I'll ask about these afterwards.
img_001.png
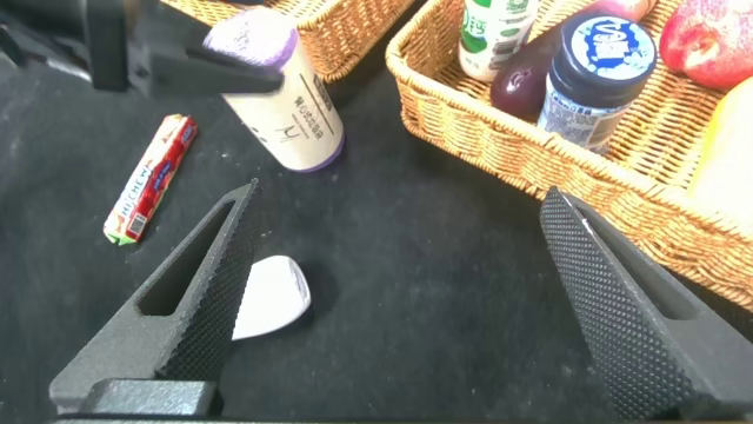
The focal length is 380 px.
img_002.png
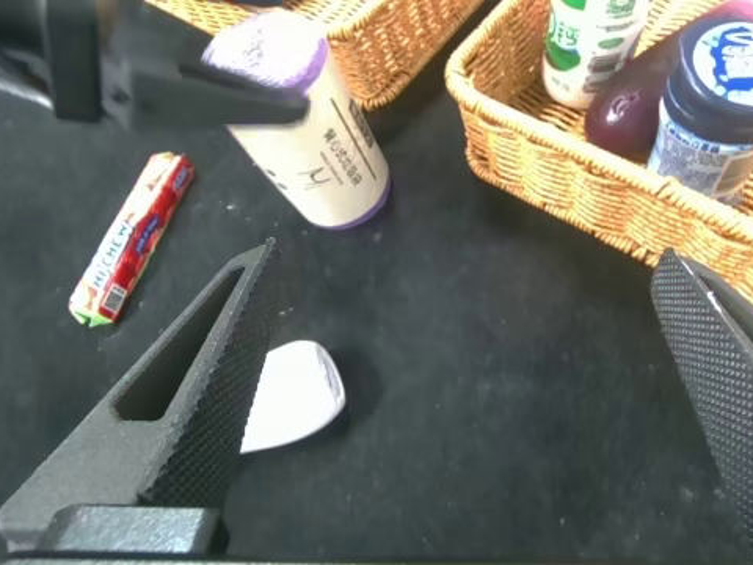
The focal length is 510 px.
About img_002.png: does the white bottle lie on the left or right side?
Right

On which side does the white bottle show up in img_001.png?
Right

